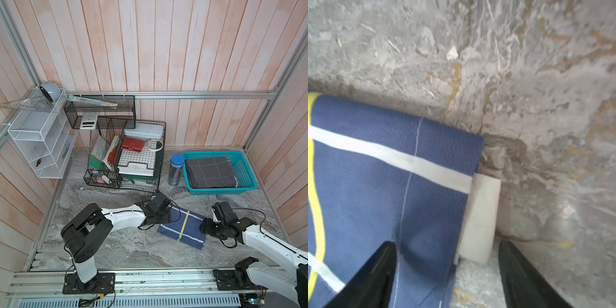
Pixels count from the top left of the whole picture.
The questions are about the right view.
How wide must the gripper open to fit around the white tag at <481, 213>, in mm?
18 mm
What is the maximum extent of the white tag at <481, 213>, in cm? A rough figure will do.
5 cm
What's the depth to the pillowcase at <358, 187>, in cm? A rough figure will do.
10 cm
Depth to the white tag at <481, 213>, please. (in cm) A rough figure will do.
9 cm
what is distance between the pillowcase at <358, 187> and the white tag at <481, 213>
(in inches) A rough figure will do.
3 in
